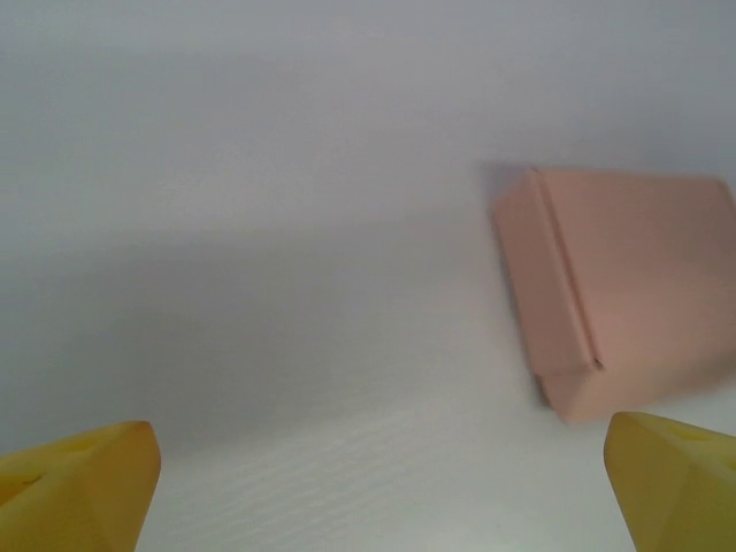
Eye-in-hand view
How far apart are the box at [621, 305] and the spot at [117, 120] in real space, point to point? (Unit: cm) 25.0 cm
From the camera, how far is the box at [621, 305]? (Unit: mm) 205 mm
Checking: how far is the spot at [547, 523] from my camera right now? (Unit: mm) 220 mm
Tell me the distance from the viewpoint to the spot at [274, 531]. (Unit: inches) 7.0 in
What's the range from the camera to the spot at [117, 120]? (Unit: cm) 21.2 cm
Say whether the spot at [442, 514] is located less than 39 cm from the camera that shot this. yes
